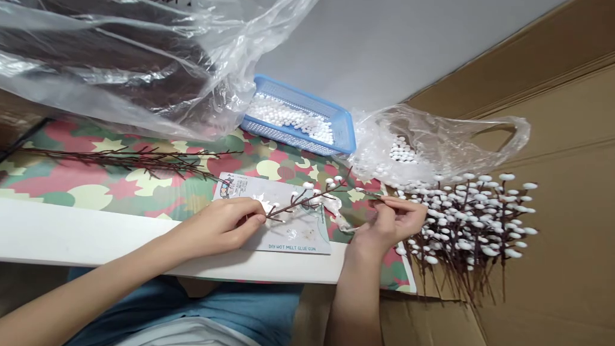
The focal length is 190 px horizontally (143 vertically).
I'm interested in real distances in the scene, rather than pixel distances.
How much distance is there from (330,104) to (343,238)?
1.310ft

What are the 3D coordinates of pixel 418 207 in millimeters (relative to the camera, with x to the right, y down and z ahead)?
(136, 58, 282)

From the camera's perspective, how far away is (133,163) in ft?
0.683

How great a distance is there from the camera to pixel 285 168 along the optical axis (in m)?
0.372

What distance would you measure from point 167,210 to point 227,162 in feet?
0.436

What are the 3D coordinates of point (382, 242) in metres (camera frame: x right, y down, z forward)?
(0.093, 0.118, 0.276)

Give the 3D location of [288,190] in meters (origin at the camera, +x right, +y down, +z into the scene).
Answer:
(-0.035, 0.041, 0.338)

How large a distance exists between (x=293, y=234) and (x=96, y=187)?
28.6 cm

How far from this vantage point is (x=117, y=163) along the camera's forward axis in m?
0.198

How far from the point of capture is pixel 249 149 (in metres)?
0.344

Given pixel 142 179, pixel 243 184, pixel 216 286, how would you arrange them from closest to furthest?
1. pixel 142 179
2. pixel 243 184
3. pixel 216 286

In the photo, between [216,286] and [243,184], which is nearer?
[243,184]

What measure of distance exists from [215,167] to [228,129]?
0.099 metres

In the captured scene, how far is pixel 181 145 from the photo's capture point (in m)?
0.269

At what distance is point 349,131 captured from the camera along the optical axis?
468 millimetres

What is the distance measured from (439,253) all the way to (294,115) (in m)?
0.491

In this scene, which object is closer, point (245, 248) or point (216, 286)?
point (245, 248)

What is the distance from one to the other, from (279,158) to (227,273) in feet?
0.858

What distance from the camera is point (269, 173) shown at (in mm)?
341

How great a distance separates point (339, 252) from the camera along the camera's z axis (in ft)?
1.113

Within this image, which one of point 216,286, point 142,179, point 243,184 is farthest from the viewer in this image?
point 216,286

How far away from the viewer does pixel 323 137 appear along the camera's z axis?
1.544 ft
